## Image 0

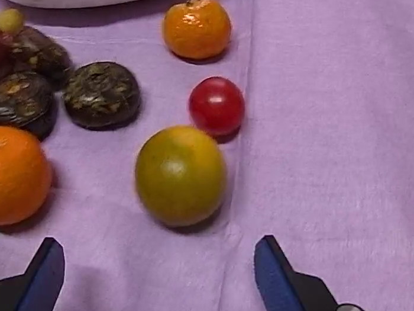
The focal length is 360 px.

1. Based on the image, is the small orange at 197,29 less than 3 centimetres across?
no
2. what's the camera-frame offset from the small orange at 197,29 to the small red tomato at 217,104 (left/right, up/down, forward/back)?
0.5 centimetres right, 4.9 centimetres down, 3.7 centimetres back
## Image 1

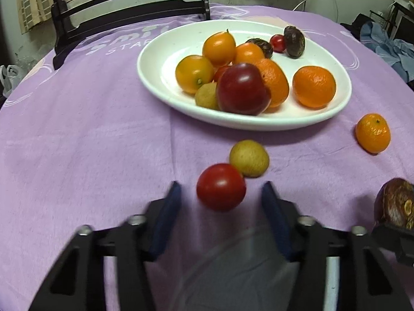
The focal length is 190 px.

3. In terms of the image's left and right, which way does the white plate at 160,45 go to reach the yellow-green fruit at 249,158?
right
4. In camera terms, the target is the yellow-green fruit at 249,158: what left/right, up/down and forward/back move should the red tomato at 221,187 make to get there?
1.8 centimetres right, 1.4 centimetres up, 1.8 centimetres forward
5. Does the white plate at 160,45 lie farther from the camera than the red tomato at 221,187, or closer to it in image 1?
farther
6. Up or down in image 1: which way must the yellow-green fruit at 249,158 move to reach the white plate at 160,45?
up
